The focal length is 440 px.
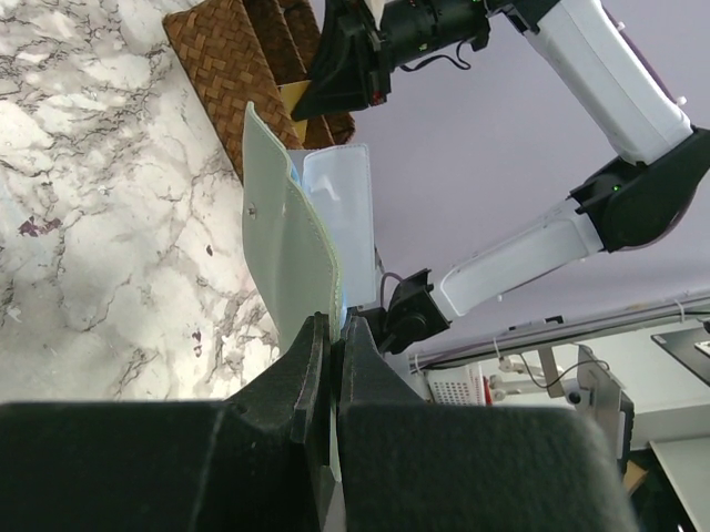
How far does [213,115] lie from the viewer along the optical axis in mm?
420

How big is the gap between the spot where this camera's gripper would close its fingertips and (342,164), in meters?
0.092

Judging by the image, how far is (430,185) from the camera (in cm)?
80.3

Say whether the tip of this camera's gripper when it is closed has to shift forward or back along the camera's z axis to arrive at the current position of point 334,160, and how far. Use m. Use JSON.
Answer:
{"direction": "forward", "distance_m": 0.059}

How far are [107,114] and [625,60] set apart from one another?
1.426 feet

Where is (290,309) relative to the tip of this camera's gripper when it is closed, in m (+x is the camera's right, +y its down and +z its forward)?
(-0.022, -0.003, 0.033)

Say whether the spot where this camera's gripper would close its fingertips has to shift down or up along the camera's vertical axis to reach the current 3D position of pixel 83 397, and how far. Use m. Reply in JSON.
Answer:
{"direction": "down", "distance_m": 0.050}

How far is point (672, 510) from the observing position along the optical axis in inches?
97.76

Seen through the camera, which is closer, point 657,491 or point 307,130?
point 307,130

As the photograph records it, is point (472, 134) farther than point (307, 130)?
Yes

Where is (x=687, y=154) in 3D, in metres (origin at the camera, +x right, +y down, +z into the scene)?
(0.306, -0.109, 0.401)

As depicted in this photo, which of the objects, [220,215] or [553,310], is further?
[553,310]

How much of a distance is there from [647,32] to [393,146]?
41.0 cm

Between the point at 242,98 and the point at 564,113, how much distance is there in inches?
21.79

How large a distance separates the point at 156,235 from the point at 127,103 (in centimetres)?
10.2

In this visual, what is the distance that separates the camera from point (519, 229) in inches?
19.79

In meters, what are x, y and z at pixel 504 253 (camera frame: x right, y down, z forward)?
(0.163, -0.020, 0.488)

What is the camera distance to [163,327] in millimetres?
301

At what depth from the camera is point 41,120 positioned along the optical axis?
0.251 metres

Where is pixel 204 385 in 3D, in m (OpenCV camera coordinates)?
(-0.116, 0.085, 0.325)

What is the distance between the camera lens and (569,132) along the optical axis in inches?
28.52

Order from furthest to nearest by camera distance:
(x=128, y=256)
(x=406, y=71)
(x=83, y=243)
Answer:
1. (x=406, y=71)
2. (x=128, y=256)
3. (x=83, y=243)

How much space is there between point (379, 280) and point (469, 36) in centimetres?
52.0

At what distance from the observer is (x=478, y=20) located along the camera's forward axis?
410mm

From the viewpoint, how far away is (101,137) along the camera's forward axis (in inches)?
11.42

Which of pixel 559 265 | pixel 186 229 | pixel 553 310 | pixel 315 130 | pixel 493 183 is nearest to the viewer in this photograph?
pixel 186 229

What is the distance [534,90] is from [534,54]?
0.053 metres
